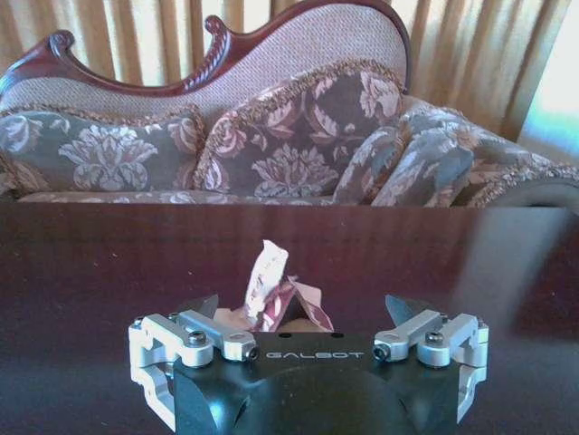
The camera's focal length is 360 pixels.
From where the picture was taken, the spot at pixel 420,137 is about 95 cm away.
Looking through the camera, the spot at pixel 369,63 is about 122 cm away.
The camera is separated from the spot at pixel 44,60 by 133 cm.
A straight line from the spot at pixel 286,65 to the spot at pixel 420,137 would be 66 cm long.
